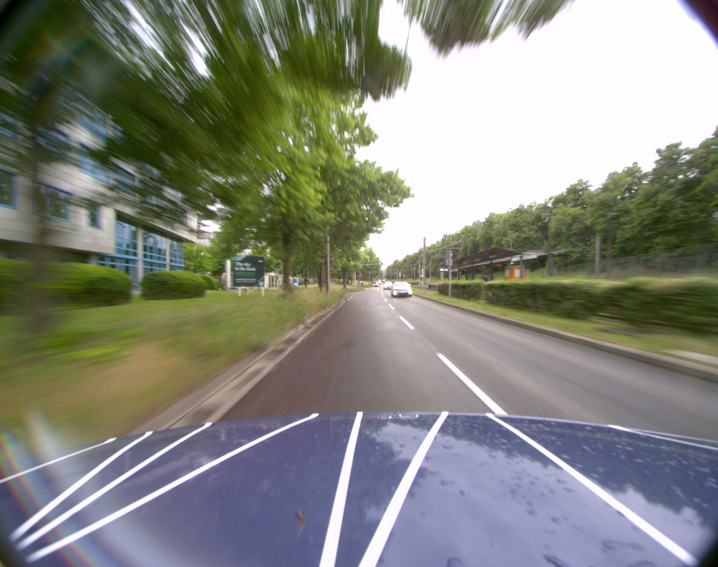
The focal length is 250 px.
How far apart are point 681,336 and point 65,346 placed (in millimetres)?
10941

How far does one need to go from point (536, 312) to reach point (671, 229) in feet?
118

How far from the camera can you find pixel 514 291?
1178 cm

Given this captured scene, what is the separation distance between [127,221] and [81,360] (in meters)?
2.68

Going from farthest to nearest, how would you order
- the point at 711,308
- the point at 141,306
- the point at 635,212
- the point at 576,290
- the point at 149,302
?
the point at 635,212, the point at 149,302, the point at 141,306, the point at 576,290, the point at 711,308

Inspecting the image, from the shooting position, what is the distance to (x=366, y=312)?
1365 cm

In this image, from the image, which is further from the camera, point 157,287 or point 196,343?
point 157,287

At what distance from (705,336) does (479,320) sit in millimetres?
5225

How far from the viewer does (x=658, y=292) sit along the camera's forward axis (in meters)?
6.02

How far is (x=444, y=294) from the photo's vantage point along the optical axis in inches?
926

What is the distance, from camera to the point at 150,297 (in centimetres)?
1621

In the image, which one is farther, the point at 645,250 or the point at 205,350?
the point at 645,250

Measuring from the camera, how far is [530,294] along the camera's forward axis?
34.5ft

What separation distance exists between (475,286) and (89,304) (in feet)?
67.0

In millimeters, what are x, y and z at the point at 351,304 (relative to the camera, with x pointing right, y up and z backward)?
(-671, -1401, -19124)

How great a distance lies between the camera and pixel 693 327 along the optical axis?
5.42 meters

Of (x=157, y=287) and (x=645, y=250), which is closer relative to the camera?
(x=157, y=287)

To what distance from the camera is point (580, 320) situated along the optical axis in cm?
806

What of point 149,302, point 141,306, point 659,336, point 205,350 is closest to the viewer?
point 205,350

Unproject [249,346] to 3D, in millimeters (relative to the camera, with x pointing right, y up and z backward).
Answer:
(-2041, -1105, -4636)

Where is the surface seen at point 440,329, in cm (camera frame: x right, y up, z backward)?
(264, -143, -831)

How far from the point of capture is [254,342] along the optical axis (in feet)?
16.7

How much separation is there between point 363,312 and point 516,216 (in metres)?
60.6
